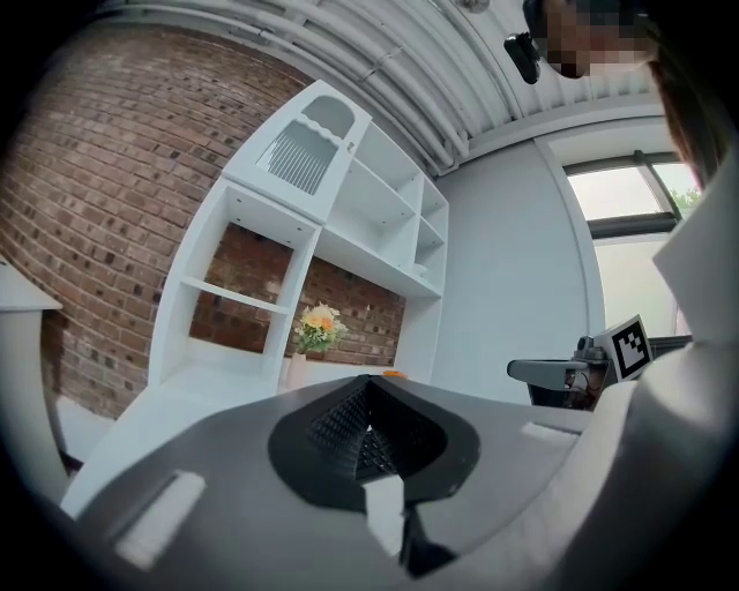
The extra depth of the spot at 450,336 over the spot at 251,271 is 48.8 cm.
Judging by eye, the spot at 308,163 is 42.9 cm from the camera.
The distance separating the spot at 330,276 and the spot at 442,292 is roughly 58.8 cm.
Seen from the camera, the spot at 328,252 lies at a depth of 63.5 cm.
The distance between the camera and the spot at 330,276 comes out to 83.1 cm.
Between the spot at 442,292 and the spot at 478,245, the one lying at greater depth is the spot at 478,245.
